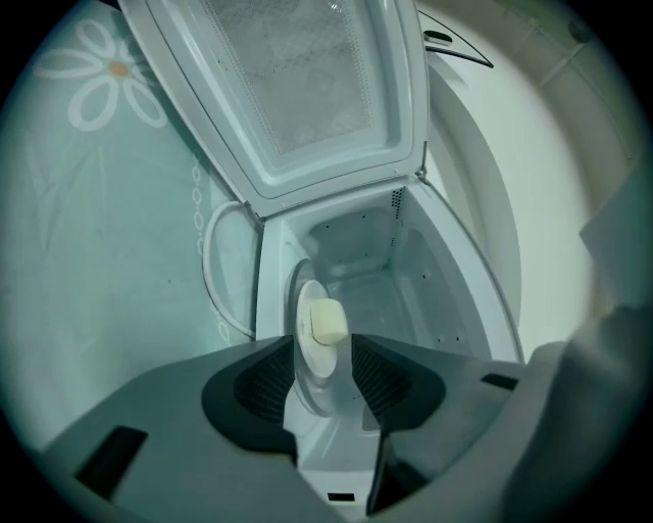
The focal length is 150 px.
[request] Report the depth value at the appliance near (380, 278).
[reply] About 40.6cm.
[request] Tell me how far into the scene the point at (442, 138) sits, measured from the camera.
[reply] About 48.6cm.
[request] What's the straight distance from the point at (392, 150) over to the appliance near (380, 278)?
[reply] About 31.7cm.
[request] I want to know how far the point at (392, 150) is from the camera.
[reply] About 15.3cm.
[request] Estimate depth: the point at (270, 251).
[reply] About 19.3cm.
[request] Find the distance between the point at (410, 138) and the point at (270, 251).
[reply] About 22.2cm.
